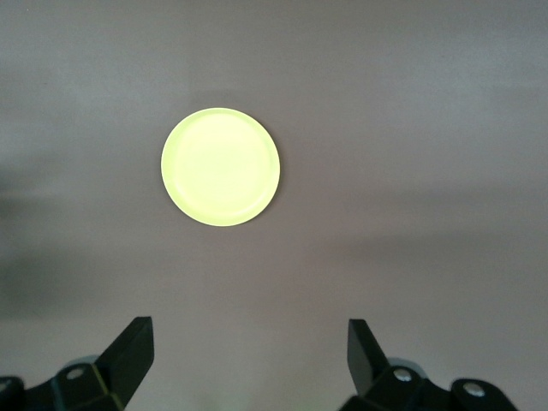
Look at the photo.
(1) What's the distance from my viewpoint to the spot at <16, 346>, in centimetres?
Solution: 60.6 cm from the camera.
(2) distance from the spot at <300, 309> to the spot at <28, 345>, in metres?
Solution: Straight line: 0.506 m.
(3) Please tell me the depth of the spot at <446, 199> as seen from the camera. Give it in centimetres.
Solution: Its depth is about 54.0 cm.
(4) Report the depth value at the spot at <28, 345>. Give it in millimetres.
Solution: 605 mm.
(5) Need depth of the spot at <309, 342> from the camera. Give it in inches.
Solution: Approximately 23.6 in.
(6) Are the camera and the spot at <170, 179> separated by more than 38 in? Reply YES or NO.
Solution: NO
